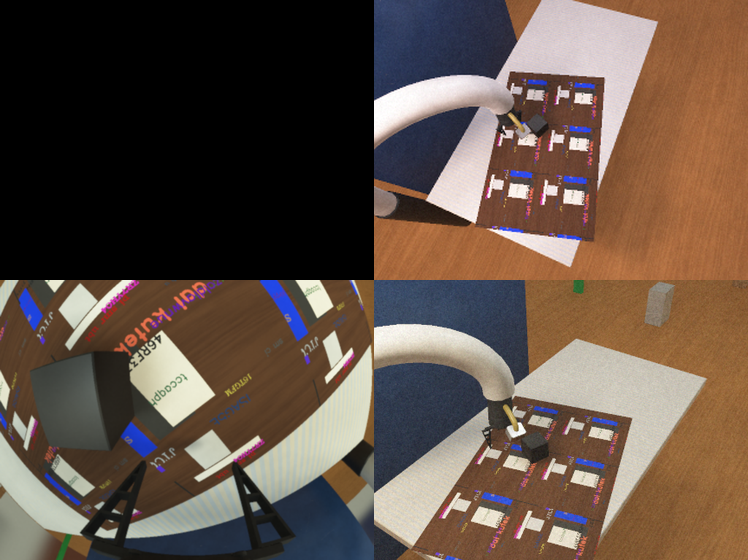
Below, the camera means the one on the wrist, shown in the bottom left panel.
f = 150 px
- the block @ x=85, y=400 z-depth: 2.5 in.
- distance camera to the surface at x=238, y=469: 3.9 in.
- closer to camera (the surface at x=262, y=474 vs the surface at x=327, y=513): The surface at x=262, y=474.
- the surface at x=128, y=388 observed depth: 4.3 in.
